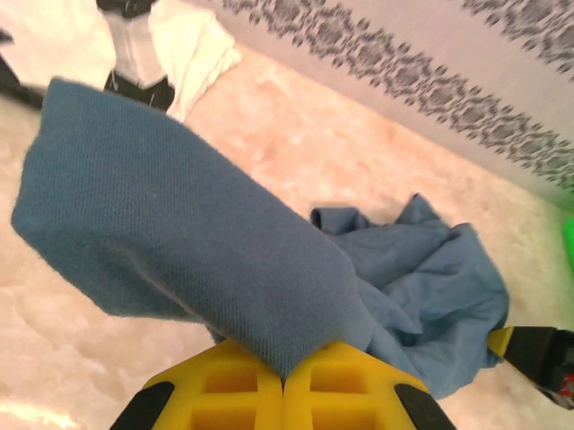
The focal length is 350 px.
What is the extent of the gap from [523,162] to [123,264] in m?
0.653

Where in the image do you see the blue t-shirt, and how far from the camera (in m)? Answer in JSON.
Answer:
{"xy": [179, 234], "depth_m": 0.063}

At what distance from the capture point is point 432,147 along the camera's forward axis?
0.544 metres

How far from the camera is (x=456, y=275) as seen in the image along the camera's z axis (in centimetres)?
36.0

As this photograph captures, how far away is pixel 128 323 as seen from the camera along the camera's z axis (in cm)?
27.0

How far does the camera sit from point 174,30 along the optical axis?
37.8 cm

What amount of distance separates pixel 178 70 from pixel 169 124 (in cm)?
34.2

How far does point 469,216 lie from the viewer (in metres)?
0.508

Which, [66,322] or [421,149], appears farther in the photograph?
[421,149]

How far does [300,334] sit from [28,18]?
0.405m

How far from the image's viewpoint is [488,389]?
15.24 inches

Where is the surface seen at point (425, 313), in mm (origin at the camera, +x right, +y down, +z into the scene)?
(143, 94, 348)

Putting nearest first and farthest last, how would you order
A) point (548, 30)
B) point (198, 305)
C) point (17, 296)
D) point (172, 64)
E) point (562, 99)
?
point (198, 305), point (17, 296), point (172, 64), point (548, 30), point (562, 99)

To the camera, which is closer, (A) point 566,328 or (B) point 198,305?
(B) point 198,305

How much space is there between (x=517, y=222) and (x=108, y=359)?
1.933ft

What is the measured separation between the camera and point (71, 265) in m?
0.066

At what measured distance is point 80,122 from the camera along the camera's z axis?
60 mm

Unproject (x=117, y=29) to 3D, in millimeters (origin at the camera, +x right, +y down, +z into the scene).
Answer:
(-168, -195, 360)
